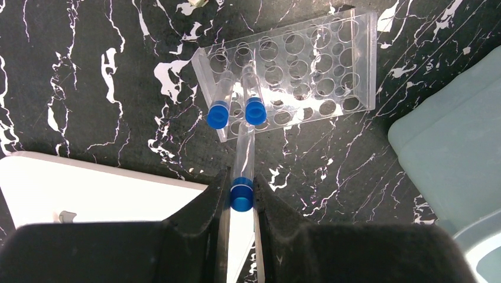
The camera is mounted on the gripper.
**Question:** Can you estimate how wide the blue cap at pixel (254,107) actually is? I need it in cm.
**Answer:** 1.2 centimetres

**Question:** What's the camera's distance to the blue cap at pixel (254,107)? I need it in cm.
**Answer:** 15.4 centimetres

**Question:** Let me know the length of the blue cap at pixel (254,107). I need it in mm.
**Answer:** 17 millimetres

